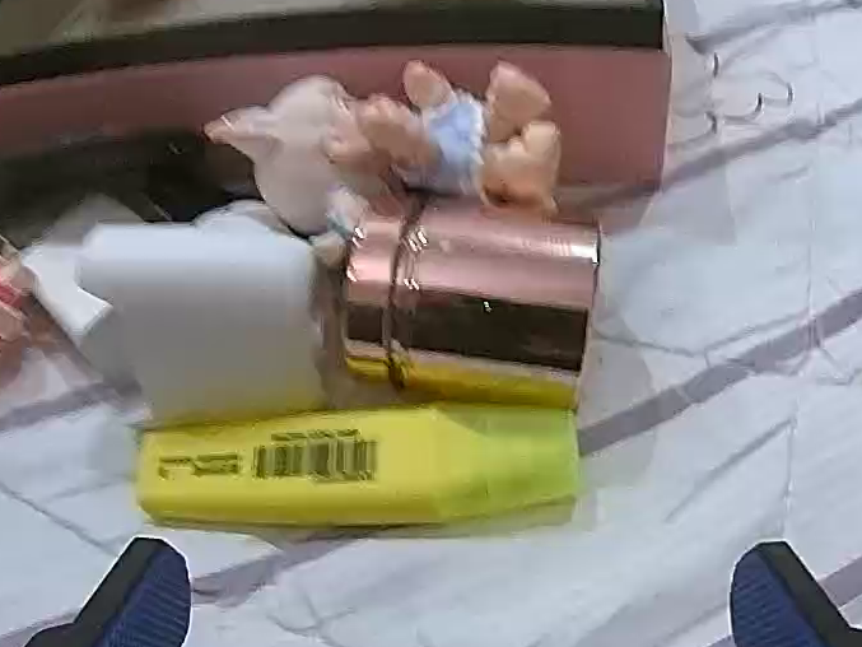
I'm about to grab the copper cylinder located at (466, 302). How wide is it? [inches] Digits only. 2.0
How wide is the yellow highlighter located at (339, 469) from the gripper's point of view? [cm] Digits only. 2.5
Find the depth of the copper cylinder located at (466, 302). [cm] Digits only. 16.1
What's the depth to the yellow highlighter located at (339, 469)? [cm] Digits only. 16.7
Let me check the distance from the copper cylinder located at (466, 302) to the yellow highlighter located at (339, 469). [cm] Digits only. 4.5
